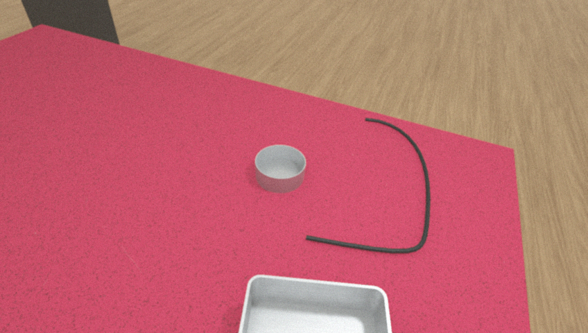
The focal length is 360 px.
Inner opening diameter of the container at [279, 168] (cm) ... 6.4cm
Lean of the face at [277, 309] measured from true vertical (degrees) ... 90 degrees
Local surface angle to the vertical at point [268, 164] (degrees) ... 89 degrees
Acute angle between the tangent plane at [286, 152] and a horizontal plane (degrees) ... 89 degrees
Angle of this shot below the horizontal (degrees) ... 42 degrees
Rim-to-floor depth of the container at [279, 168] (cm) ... 2.2cm
